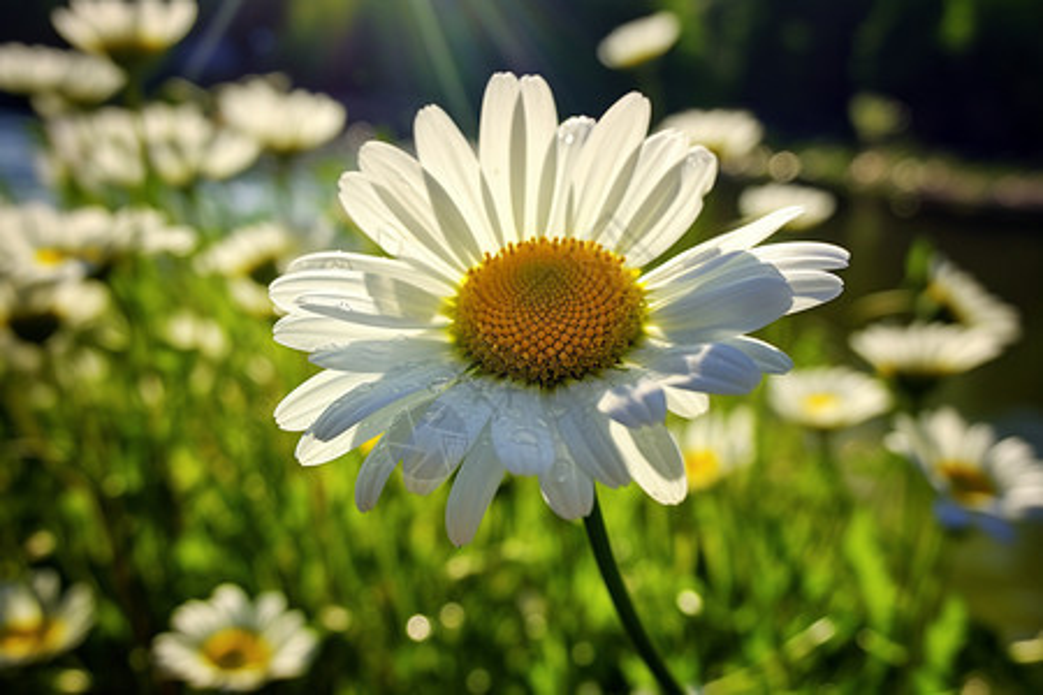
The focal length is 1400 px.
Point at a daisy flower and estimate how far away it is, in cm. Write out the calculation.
Position in the image: (531, 306)
Opposite edges: (281, 404), (842, 251)
Size in the image = √((842 − 281)² + (404 − 251)²) = 581 px
True size ≈ 5.3 cm
Depth = focal length × true size / size in the image = 1400 × 5.3 / 581 = 12.8 cm
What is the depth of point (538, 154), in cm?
13.0
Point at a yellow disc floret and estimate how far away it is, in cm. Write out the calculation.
Position in the image: (548, 311)
Opposite edges: (453, 323), (643, 300)
Size in the image = √((643 − 453)² + (323 − 300)²) = 191 px
True size ≈ 1.8 cm
Depth = focal length × true size / size in the image = 1400 × 1.8 / 191 = 13.2 cm
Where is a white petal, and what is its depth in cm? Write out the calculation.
Position in the image: (504, 151)
Opposite edges: (499, 72), (506, 242)
Size in the image = √((506 − 499)² + (242 − 72)²) = 170 px
True size ≈ 1.6 cm
Depth = focal length × true size / size in the image = 1400 × 1.6 / 170 = 13.2 cm
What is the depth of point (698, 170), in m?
0.126
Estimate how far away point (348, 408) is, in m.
0.117
